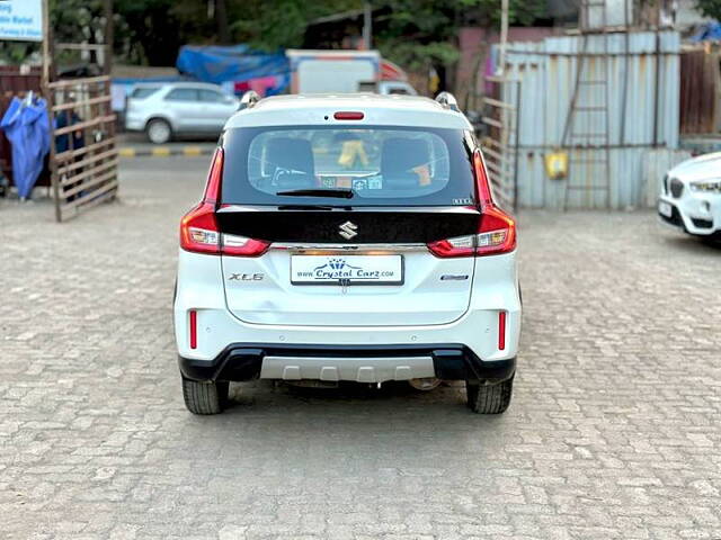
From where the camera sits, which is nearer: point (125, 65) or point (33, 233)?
point (33, 233)

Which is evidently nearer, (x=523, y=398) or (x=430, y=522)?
(x=430, y=522)

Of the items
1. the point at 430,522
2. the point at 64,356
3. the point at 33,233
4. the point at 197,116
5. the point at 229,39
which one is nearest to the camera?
the point at 430,522

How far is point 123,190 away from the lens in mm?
18812

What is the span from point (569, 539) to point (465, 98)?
82.4 ft

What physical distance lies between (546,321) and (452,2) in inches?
878

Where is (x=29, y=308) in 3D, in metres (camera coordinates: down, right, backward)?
(0.31, -2.67, -8.83)

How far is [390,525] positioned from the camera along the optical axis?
4484 millimetres

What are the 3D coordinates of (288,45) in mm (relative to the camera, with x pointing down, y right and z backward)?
(-6542, -2082, -31781)

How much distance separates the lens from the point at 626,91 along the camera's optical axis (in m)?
15.6

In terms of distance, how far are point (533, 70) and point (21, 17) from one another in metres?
7.01

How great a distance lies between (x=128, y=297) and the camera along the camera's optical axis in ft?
30.8

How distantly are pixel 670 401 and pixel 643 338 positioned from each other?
1609 mm

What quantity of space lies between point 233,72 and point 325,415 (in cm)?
2690

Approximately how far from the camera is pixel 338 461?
529 centimetres

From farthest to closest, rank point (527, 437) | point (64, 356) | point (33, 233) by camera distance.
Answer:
1. point (33, 233)
2. point (64, 356)
3. point (527, 437)

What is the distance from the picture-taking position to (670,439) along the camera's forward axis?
5.70m

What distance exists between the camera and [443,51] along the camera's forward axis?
28.6m

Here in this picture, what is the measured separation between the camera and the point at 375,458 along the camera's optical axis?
535 cm

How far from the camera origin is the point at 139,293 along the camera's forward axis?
9586 mm

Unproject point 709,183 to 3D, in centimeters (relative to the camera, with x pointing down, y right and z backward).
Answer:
(-92, 370, -1159)

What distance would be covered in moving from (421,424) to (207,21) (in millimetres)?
33580

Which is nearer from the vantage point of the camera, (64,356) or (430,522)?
(430,522)
